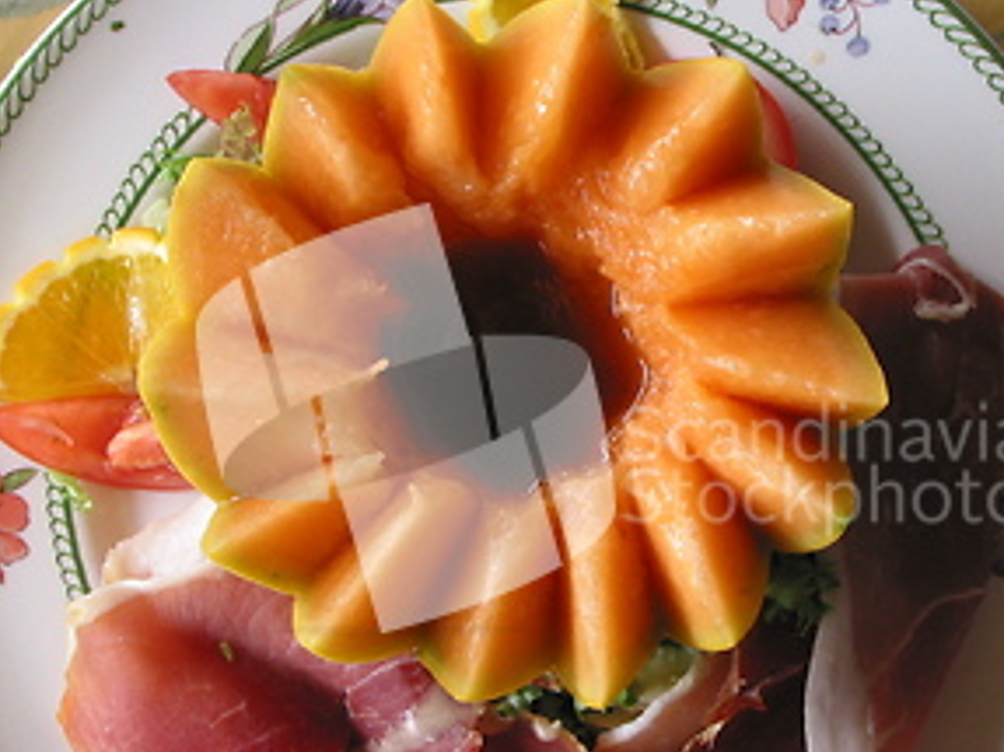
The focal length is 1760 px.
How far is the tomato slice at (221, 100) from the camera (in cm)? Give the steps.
Endpoints: (167, 81), (273, 98)
True size ≈ 2.4 cm
Apparent size = √((273 - 167)² + (98 - 81)²) = 107 px
Depth = focal length × true size / apparent size = 1760 × 2.4 / 107 = 39.5 cm
